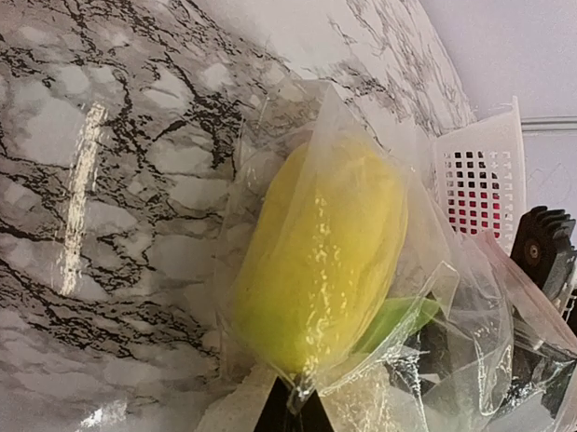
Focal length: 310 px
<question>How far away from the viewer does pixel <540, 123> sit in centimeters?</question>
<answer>61.1 centimeters</answer>
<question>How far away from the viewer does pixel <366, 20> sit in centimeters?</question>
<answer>22.1 centimeters</answer>
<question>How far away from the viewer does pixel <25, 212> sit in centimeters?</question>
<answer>6.9 centimeters</answer>
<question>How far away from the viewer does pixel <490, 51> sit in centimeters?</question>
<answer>43.7 centimeters</answer>
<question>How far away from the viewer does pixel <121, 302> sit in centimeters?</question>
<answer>9.2 centimeters</answer>
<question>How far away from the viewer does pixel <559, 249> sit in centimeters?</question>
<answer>11.2 centimeters</answer>
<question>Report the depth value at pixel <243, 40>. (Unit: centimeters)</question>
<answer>12.9 centimeters</answer>
